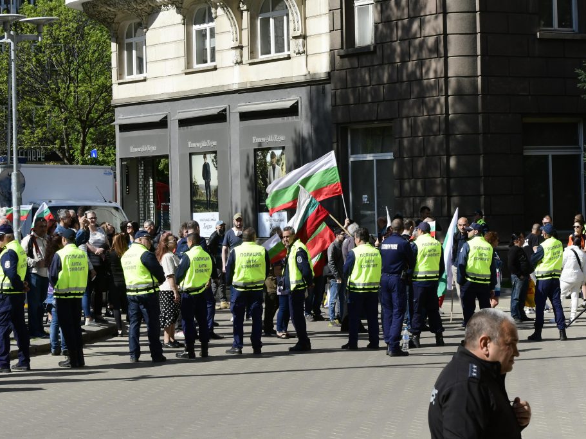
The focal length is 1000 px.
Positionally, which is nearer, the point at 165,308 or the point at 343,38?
the point at 165,308

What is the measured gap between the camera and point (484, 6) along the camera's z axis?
2415 cm

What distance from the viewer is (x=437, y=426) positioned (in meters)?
3.92

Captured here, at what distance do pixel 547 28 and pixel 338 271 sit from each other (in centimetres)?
1144

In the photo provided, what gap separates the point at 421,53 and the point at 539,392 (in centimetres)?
1551

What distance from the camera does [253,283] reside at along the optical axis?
13782mm

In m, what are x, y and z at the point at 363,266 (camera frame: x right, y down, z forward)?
(0.96, 0.65, 13.80)

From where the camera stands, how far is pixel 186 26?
3121cm

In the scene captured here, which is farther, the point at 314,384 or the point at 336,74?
the point at 336,74

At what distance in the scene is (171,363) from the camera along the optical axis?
13260 mm

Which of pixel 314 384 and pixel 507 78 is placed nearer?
pixel 314 384

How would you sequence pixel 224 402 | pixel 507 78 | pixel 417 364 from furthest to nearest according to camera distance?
pixel 507 78
pixel 417 364
pixel 224 402

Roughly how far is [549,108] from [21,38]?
1396 centimetres

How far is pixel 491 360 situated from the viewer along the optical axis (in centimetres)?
398

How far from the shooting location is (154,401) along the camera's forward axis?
1014cm

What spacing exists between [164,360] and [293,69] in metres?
15.9

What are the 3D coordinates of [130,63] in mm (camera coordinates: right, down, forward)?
(-5456, -5219, 33665)

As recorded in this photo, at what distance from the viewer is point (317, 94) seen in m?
27.4

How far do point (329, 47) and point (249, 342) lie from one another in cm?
1340

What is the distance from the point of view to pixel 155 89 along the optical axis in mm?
32288

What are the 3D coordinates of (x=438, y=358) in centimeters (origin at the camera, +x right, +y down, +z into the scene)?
(191, 183, 1322)

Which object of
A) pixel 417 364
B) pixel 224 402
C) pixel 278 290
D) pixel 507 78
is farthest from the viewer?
pixel 507 78

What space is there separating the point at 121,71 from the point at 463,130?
13.9 meters
